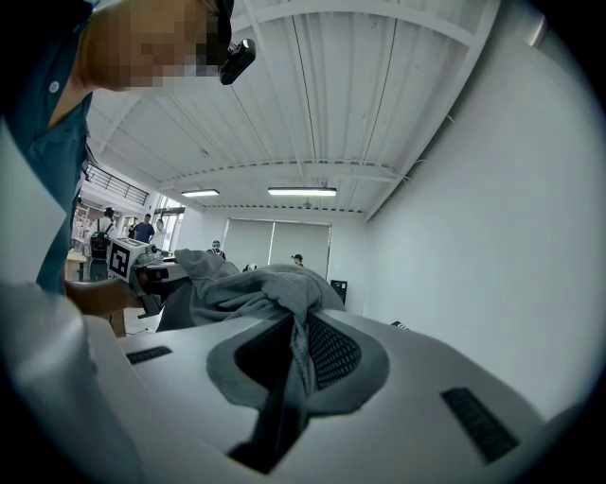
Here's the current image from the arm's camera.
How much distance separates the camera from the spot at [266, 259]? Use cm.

Around 399.6 cm.

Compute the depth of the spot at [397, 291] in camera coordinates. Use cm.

Around 188.8 cm.

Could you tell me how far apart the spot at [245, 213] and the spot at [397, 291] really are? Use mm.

Around 4297 mm.

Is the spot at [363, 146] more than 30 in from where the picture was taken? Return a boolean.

True

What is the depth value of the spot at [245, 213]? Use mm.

Around 4228 mm.

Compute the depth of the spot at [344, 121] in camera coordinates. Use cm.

Around 129.6 cm.

